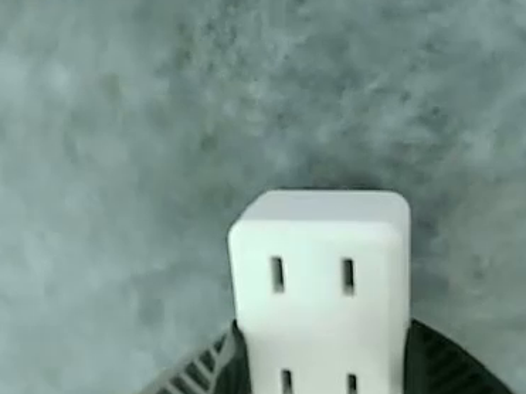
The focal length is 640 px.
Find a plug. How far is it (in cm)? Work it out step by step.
Location: (321, 258)
Edge pixels: (241, 331), (406, 331)
Span in the image = 406 - 241 = 165 px
Actual span ≈ 2.9 cm
Depth = focal length × actual span / span in the image = 640 × 2.9 / 165 = 11.2 cm
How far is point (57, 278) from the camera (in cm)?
13.1
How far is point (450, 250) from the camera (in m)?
0.13
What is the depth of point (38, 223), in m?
0.13
